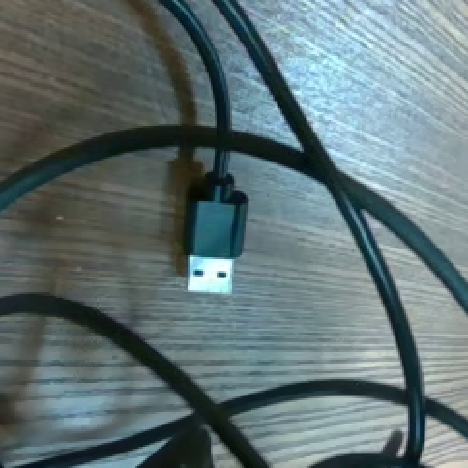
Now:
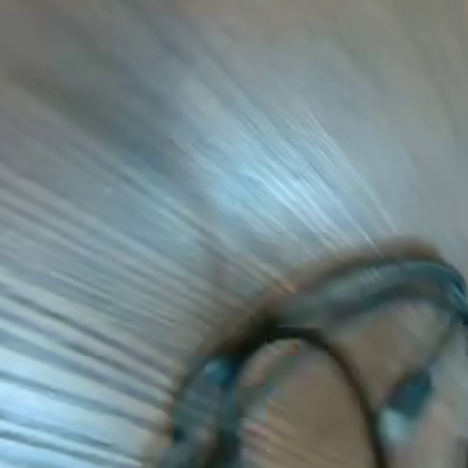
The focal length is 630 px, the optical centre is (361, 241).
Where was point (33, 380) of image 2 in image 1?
out of view
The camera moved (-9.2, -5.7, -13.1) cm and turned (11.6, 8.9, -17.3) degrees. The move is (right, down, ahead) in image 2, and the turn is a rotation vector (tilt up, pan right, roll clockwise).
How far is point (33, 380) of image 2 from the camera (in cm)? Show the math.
Match in image 1: out of view, so can't triangulate
Depth ≈ 14.6 cm
